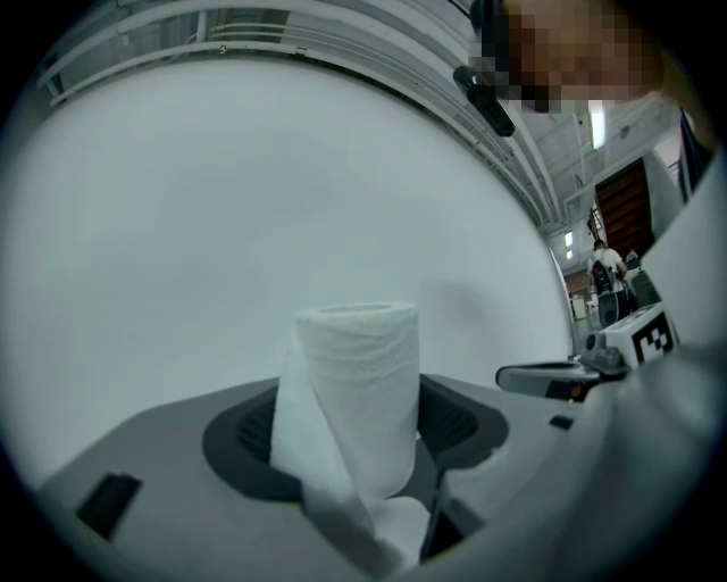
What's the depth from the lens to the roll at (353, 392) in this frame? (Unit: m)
I'd say 0.055 m.
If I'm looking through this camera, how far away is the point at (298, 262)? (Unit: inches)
I'd estimate 7.0 in.
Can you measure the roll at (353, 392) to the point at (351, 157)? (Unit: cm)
I get 36.7 cm.
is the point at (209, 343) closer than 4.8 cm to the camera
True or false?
False
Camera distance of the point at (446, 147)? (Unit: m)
Roughly 0.676 m from the viewpoint.
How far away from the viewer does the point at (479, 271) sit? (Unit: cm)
I'd say 36.6 cm.
